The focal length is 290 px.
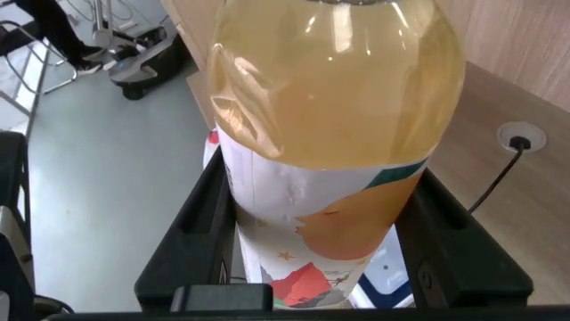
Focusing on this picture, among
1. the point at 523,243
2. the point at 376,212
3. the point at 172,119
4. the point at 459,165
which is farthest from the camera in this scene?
the point at 172,119

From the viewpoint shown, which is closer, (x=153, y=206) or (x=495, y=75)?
(x=495, y=75)

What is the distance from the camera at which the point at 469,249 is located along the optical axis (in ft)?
0.236

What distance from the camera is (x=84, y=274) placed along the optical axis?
1.286m

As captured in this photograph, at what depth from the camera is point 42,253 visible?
1397 millimetres

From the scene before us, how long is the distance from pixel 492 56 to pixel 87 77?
2.835 metres

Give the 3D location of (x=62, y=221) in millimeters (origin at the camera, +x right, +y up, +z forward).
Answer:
(-1148, -328, 1493)

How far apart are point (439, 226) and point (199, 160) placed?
1.578 m

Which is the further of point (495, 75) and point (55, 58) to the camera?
point (55, 58)

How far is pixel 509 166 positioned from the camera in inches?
15.91

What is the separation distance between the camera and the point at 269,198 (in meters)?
0.079

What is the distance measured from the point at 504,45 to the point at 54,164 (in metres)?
2.226

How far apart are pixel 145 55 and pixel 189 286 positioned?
6.942ft

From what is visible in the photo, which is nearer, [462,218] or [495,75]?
[462,218]

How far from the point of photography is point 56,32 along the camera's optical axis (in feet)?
7.145

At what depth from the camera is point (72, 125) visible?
2019mm

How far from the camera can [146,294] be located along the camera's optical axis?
0.213ft

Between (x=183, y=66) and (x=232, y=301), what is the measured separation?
2.248 meters

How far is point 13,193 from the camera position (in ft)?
1.396

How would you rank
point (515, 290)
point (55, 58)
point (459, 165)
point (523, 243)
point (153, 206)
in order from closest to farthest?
point (515, 290) < point (523, 243) < point (459, 165) < point (153, 206) < point (55, 58)

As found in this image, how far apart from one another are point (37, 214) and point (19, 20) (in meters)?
1.452

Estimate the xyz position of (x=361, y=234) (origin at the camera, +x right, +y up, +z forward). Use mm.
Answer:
(24, -24, 92)

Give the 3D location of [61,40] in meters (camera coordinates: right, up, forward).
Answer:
(-1.721, 0.906, 2.223)
